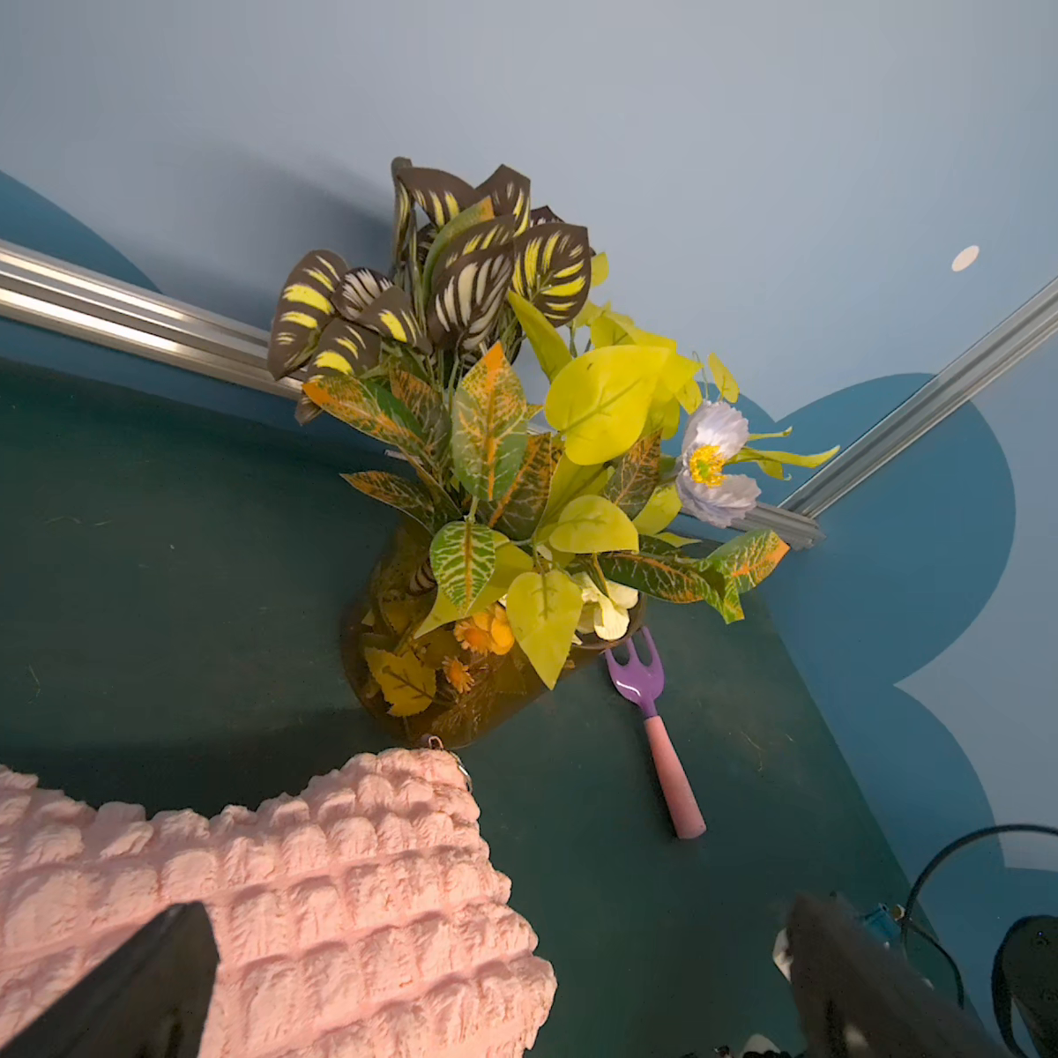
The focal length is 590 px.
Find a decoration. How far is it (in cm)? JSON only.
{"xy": [532, 548], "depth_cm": 28.3}
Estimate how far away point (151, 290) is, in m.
0.39
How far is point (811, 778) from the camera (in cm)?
67.5
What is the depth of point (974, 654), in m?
0.68
